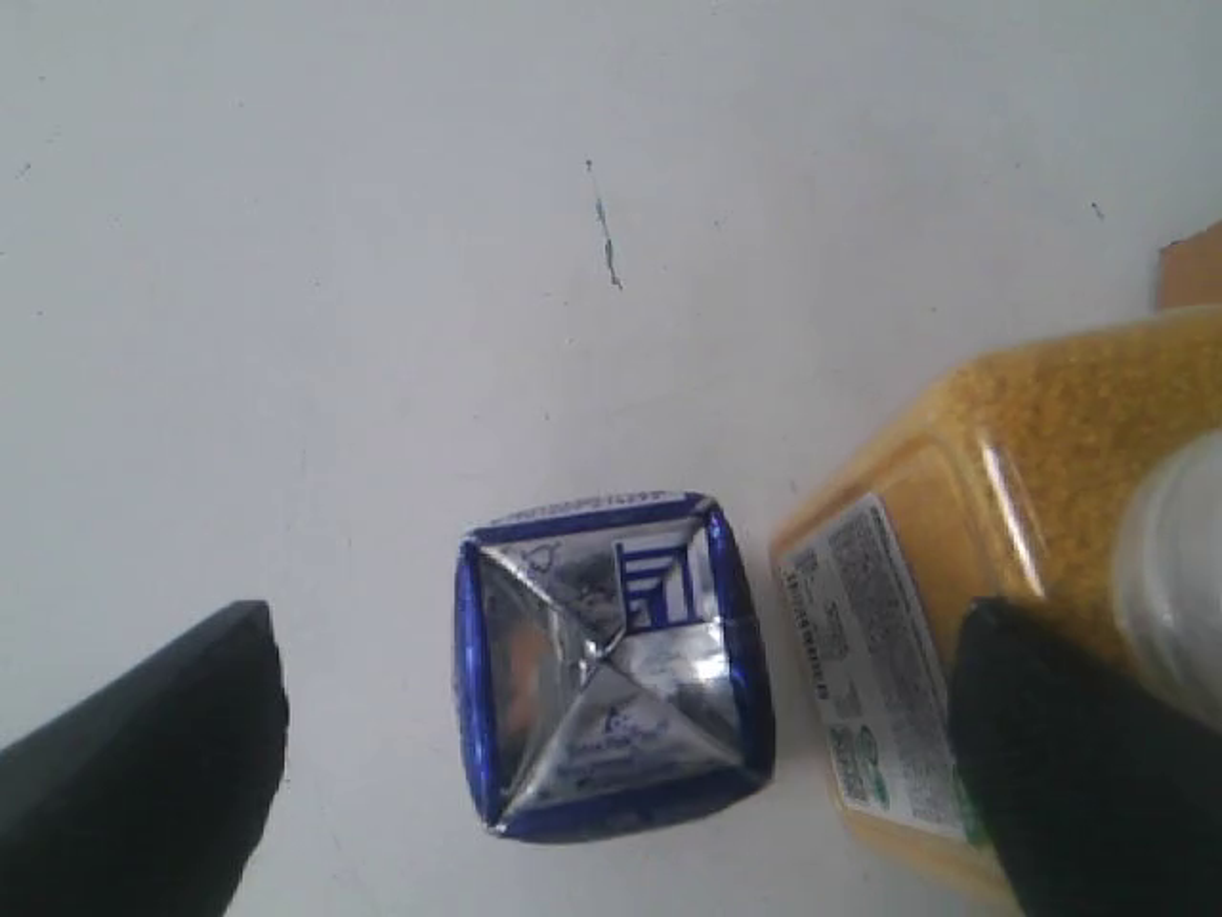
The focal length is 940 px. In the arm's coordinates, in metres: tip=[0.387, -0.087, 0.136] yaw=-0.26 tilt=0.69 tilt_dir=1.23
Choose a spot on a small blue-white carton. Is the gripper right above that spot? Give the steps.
Small blue-white carton: pixel (611, 660)
Spot straight below the gripper: (606, 679)
Error right in the picture ≈ 0.001 m
Error up in the picture ≈ 0.003 m
Picture right, in the arm's axes = (cos(yaw), sin(yaw)) = (cos(-0.26), sin(-0.26)) = (0.966, -0.257)
Picture up, in the arm's axes = (-sin(yaw), cos(yaw)) = (0.257, 0.966)
Move = error right × picture right + error up × picture up = 0.001 × (0.966, -0.257) + 0.003 × (0.257, 0.966) = (0.002, 0.003) m
Goal = tip + move = (0.387, -0.087) + (0.002, 0.003) = (0.389, -0.084) m
Length of the move = √(0.002² + 0.003²) = 0.004 m
Lined up (within 0.02 m)? 0.004 < 0.02, so yes
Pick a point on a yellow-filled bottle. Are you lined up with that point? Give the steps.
Yellow-filled bottle: pixel (955, 575)
Spot straight below the gripper: (606, 679)
Error right in the picture ≈ 0.045 m
Error up in the picture ≈ 0.012 m
Picture right, in the arm's axes = (cos(yaw), sin(yaw)) = (cos(-0.26), sin(-0.26)) = (0.966, -0.257)
Picture up, in the arm's axes = (-sin(yaw), cos(yaw)) = (0.257, 0.966)
Move = error right × picture right + error up × picture up = 0.045 × (0.966, -0.257) + 0.012 × (0.257, 0.966) = (0.047, 0.000) m
Goal = tip + move = (0.387, -0.087) + (0.047, 0.000) = (0.434, -0.087) m
Length of the move = √(0.047² + 0.000²) = 0.047 m
Lined up (within 0.02 m)? 0.047 ≥ 0.02, so no
